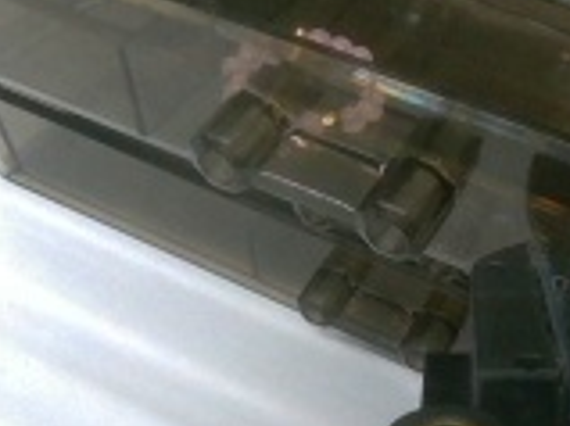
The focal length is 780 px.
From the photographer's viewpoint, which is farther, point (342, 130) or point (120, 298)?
point (120, 298)

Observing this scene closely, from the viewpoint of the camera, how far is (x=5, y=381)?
18.9 centimetres

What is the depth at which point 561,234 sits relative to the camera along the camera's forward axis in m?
0.094

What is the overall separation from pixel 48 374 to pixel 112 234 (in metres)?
0.041

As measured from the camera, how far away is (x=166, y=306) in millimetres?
199

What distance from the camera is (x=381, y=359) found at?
18.4cm

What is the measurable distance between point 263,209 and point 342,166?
64 millimetres

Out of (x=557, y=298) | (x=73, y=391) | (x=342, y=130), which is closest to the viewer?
(x=557, y=298)

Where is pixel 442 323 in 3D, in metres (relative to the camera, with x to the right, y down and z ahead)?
(0.034, 0.024, 0.165)

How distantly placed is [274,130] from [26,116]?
10.4 centimetres

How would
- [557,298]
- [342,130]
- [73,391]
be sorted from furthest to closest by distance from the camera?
[73,391] → [342,130] → [557,298]

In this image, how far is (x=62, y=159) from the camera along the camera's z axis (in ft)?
0.677

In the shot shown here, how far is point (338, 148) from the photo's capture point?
0.365ft

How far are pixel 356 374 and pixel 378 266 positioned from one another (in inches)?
1.20

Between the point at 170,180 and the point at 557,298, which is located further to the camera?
the point at 170,180

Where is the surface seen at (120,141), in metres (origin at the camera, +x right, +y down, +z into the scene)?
(-0.035, -0.016, 0.188)

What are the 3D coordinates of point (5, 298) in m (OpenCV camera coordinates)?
(-0.065, 0.021, 0.203)

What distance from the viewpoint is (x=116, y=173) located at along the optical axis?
198 mm

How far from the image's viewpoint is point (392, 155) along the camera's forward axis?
0.341ft

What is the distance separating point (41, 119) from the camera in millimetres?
200

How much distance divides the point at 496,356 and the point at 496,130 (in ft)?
0.096
